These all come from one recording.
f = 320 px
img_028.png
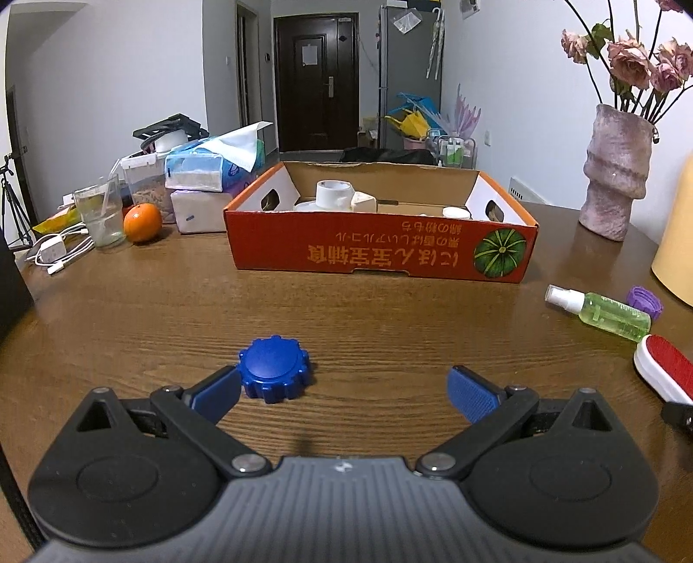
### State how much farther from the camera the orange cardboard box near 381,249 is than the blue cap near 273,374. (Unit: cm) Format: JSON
{"answer_cm": 10.8}

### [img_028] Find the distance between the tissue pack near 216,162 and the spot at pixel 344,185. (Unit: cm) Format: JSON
{"answer_cm": 16.9}

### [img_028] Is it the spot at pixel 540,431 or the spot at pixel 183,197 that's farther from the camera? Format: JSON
{"answer": "spot at pixel 183,197"}

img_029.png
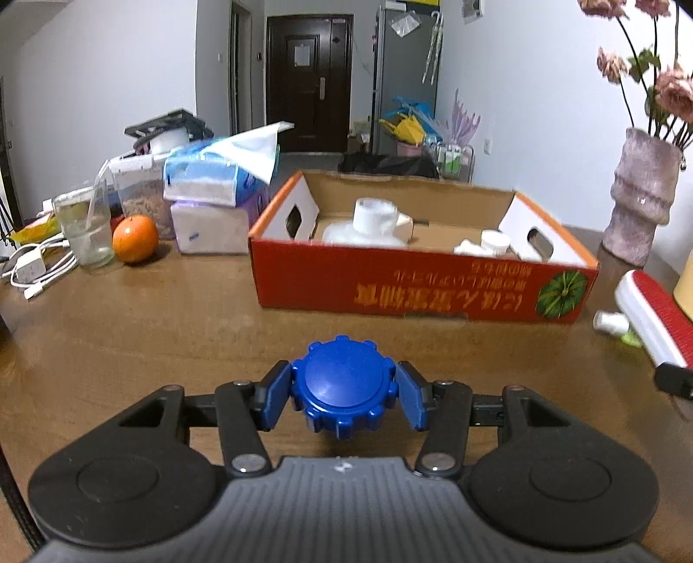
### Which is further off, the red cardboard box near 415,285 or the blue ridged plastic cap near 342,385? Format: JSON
{"answer": "red cardboard box"}

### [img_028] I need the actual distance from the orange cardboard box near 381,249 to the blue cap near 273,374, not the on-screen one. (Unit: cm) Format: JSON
{"answer_cm": 16.6}

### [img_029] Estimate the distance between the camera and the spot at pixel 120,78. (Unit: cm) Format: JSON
{"answer_cm": 175.2}

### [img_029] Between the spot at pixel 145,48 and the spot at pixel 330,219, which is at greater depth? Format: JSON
{"answer": "spot at pixel 145,48"}

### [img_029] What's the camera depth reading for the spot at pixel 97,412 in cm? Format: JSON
{"answer_cm": 17.4}

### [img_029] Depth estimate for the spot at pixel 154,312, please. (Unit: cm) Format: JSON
{"answer_cm": 27.3}

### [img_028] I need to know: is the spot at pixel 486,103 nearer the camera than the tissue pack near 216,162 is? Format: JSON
{"answer": false}

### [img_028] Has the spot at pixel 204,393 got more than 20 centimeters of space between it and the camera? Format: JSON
{"answer": false}

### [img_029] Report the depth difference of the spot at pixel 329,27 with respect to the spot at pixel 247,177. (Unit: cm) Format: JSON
{"answer_cm": 294.2}

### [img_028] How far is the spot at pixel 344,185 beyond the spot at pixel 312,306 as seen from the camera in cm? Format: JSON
{"answer_cm": 9.1}

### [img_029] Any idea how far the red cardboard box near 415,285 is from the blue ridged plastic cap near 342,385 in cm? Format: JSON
{"answer_cm": 14.4}

